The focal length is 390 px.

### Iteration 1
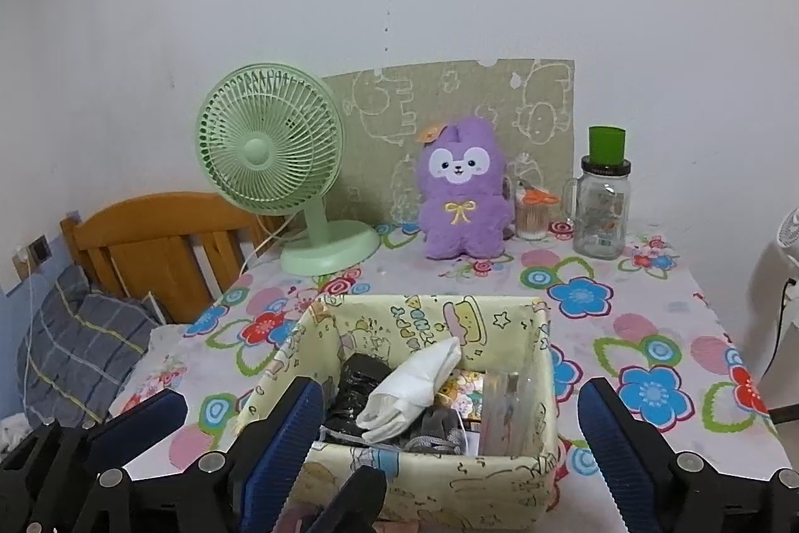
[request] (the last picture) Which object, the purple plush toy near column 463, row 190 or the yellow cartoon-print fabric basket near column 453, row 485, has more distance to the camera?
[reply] the purple plush toy

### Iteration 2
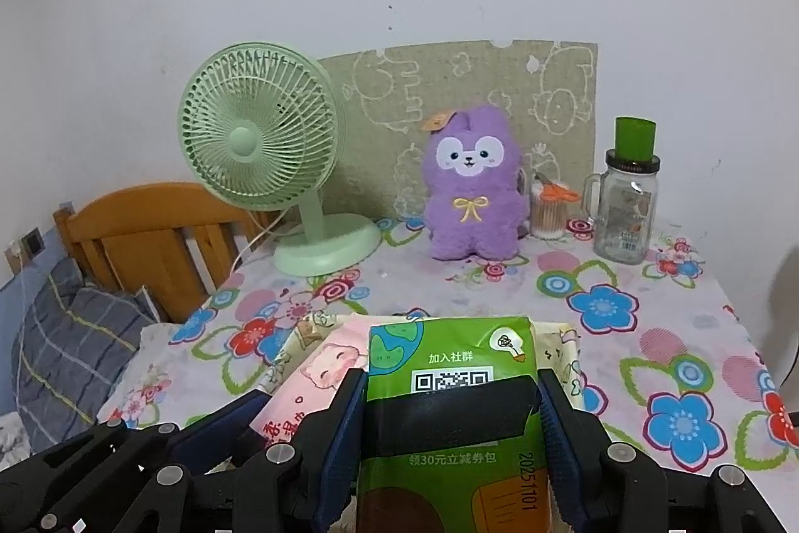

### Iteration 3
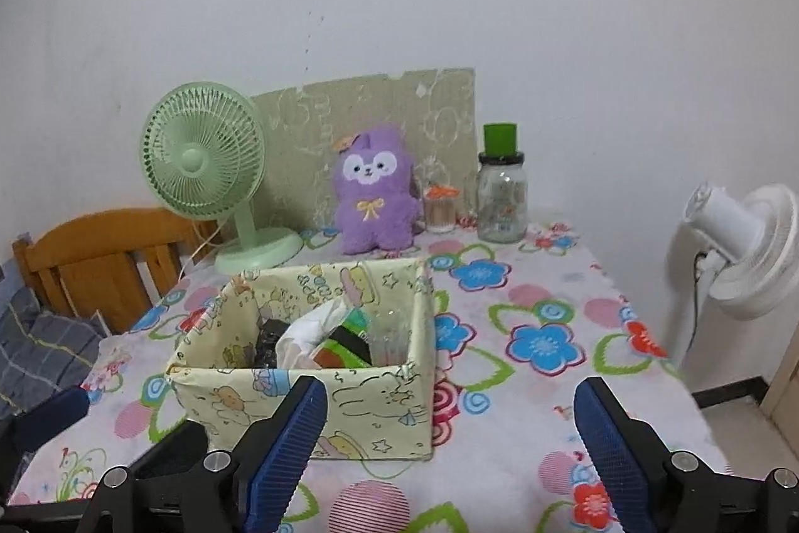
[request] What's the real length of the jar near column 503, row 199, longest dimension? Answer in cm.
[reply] approx. 13.7 cm
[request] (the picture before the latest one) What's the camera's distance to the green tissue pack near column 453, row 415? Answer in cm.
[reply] approx. 9.9 cm
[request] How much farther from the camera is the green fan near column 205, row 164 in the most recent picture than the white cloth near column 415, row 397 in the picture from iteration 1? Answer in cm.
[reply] 20.7 cm
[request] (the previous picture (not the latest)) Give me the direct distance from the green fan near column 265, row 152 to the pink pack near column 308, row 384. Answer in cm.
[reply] approx. 33.4 cm
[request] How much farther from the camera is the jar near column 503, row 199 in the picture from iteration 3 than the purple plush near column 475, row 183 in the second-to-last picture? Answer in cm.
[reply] 9.8 cm
